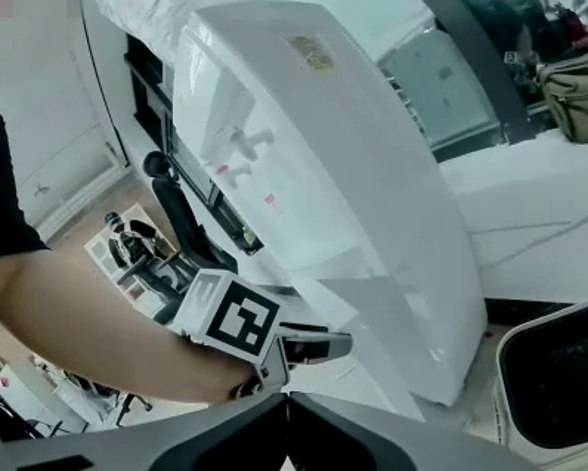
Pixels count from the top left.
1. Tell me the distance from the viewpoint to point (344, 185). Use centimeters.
about 26.7 centimeters
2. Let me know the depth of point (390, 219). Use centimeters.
about 29.9 centimeters
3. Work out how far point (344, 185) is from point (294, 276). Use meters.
about 0.272 meters
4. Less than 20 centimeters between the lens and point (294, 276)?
no
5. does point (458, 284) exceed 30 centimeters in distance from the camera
yes
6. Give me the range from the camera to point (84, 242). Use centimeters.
about 268.9 centimeters
